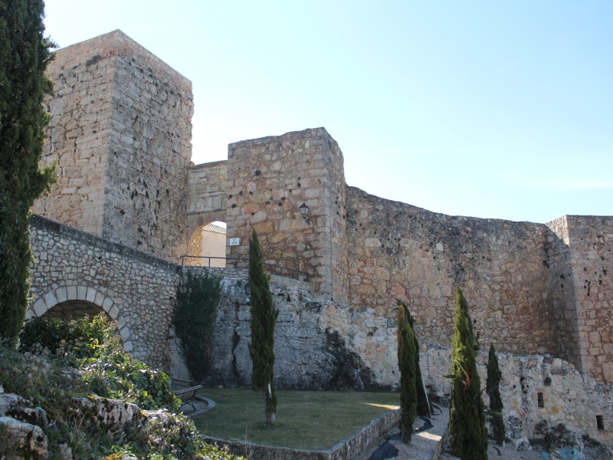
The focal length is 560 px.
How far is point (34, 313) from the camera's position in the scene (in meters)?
9.23

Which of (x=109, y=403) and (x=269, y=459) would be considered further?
(x=269, y=459)

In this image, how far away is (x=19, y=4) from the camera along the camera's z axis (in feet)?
25.8

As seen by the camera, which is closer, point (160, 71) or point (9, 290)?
point (9, 290)

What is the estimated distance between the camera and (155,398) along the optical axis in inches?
250

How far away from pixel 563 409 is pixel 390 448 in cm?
770

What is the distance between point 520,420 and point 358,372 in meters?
3.99

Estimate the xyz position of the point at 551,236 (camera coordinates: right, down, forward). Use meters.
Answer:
(7.95, 0.21, 18.43)

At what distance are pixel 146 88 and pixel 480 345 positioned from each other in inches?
495

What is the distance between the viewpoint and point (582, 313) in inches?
668

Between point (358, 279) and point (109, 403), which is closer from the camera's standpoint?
point (109, 403)

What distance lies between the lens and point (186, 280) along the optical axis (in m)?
12.6

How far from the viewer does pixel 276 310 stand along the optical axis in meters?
7.95

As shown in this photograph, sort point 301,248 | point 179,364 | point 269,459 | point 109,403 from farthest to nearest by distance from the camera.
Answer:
point 301,248 → point 179,364 → point 269,459 → point 109,403

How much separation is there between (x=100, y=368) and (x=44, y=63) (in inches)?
185

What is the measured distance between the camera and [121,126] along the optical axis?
48.5 feet

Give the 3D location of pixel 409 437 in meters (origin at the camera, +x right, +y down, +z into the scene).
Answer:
(1.49, 2.99, 8.15)

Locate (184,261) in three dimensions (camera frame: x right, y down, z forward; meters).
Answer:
(-3.74, 0.97, 17.14)

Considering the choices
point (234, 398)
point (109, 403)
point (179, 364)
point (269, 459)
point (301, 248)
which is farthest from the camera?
point (301, 248)

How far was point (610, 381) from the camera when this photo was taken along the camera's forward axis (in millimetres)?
16409

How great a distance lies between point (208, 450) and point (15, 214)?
3.82 meters

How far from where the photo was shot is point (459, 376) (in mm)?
8629

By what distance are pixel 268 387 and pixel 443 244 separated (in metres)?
11.1
